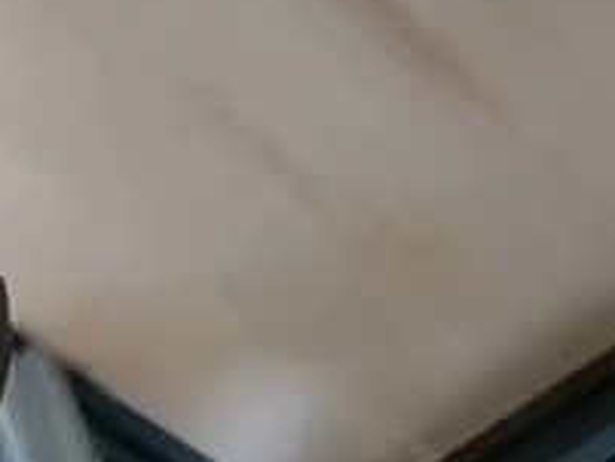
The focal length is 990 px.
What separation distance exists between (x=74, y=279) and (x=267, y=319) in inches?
1.86

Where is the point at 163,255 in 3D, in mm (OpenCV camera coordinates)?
(-33, 5, 227)

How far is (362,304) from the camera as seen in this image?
226mm

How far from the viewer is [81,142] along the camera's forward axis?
212 mm

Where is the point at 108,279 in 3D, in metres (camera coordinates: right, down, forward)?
(-0.047, 0.011, 0.235)

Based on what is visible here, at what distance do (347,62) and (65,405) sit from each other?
11.0 cm

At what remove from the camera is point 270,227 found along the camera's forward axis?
0.712ft

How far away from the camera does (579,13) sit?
0.577ft

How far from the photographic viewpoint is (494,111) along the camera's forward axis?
0.190m

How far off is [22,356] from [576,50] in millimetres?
148

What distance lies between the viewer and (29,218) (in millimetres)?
228

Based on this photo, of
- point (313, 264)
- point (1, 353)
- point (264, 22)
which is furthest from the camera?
point (313, 264)

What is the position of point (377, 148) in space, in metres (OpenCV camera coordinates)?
(0.014, -0.017, 0.200)

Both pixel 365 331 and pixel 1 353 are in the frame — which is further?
pixel 365 331

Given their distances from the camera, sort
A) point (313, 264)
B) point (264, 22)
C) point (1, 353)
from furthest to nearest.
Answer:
point (313, 264), point (264, 22), point (1, 353)

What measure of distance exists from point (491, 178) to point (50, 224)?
10.0cm

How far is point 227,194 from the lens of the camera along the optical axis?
214 millimetres

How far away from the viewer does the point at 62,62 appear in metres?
0.200

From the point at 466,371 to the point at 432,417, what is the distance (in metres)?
0.018

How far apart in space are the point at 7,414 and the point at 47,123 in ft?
0.234

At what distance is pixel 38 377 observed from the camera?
9.42 inches

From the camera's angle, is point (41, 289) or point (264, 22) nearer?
point (264, 22)
